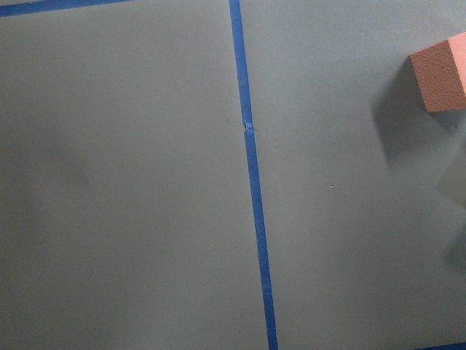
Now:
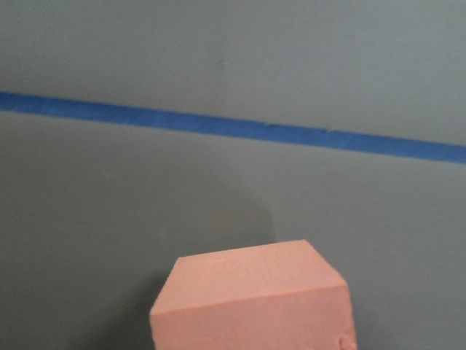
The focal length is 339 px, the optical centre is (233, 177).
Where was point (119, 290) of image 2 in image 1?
[401, 67]
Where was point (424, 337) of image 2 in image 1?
out of view
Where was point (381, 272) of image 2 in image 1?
out of view
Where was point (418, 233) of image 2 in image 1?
out of view
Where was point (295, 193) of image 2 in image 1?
out of view
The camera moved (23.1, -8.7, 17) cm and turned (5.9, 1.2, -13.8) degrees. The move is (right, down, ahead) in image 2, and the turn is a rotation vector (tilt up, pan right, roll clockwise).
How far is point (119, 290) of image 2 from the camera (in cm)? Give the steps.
Match in image 1: (401, 67)
Lens distortion: small
Corrected for the turn = (401, 67) rotated by (-5.9, -1.2, 13.8) degrees = (405, 146)
Parallax in x = 405 − 119 = 286 px
Pixels from centre = 405 − 233 = 172 px
Depth = (focal length × move right − pixels from centre × move ahead) / parallax = (339 × 23.1 − 172 × 17) / 286 = (7830.9 − 2924) / 286 = 4906.9 / 286 = 17.2 cm
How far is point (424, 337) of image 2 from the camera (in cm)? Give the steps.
Match in image 1: out of view, so can't triangulate
Depth by eye ≈ 17.6 cm
